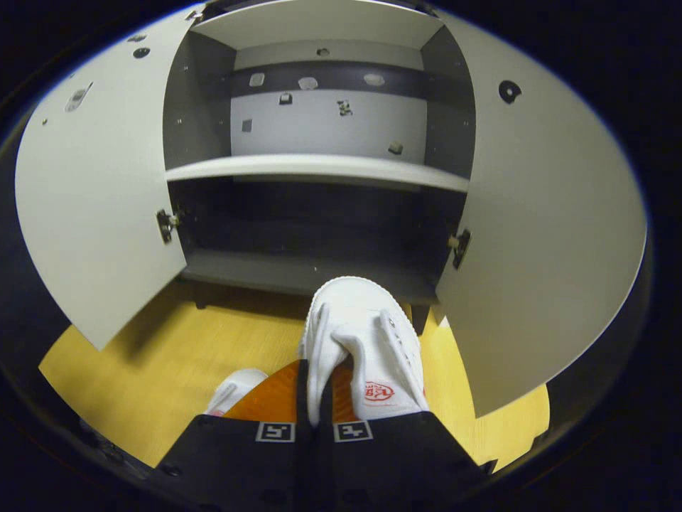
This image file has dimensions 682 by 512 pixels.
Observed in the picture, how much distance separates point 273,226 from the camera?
0.514 metres

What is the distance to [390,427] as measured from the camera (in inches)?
2.32

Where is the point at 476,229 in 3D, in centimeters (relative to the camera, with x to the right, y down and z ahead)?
(17.4, -3.9, 25.2)

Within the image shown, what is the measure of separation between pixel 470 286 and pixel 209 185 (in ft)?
1.697

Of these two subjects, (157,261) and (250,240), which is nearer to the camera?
(157,261)

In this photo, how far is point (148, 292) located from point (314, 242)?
327 millimetres

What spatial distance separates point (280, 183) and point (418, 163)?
0.352 m

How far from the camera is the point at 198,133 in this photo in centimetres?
32.7

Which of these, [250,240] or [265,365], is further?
[250,240]

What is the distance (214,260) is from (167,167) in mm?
211

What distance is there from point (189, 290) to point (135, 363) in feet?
0.808

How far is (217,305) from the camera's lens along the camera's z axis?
0.420m

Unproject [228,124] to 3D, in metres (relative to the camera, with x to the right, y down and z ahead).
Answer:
(-0.272, -0.387, 0.438)

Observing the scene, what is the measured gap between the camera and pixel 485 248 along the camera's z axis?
23.2 centimetres

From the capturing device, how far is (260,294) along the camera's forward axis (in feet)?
1.544

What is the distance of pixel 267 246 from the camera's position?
0.427 metres

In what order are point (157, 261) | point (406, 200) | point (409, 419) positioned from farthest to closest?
point (406, 200), point (157, 261), point (409, 419)

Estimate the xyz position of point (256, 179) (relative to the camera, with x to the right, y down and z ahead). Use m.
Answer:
(-0.210, -0.225, 0.524)

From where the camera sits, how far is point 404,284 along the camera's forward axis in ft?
1.165

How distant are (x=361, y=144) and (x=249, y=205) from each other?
343 millimetres

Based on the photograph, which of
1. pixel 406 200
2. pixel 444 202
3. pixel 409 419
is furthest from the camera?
pixel 406 200

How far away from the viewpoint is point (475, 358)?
0.209 metres

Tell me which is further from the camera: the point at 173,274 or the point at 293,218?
the point at 293,218
